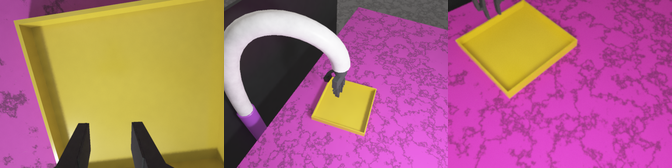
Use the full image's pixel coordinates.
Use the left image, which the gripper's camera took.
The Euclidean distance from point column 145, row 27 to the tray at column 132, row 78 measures 7.7 centimeters.
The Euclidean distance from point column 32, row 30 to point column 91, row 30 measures 8.4 centimeters.
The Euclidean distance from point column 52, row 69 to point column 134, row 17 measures 14.5 centimeters.
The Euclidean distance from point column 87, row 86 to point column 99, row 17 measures 10.2 centimeters.
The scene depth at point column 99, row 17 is 18.6 centimeters.
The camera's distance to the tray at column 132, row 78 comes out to 20.8 centimeters.
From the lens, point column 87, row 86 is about 21.1 centimeters away.
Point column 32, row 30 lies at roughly 19.0 centimeters from the camera.
